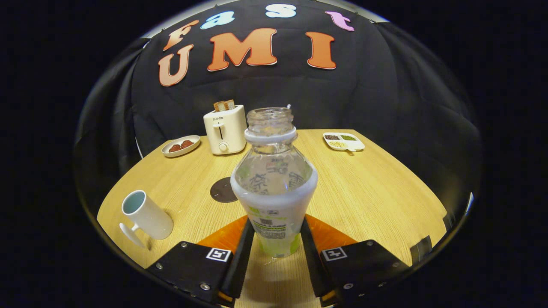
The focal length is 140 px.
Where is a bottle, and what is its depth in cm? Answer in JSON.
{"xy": [274, 179], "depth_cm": 7.6}
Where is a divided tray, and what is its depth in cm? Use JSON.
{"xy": [343, 141], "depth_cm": 49.1}
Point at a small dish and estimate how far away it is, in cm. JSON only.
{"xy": [180, 145], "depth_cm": 54.6}
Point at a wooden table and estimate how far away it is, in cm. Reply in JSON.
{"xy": [376, 192], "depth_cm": 24.8}
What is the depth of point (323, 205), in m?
0.235
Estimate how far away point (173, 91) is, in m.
0.568
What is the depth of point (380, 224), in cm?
17.1
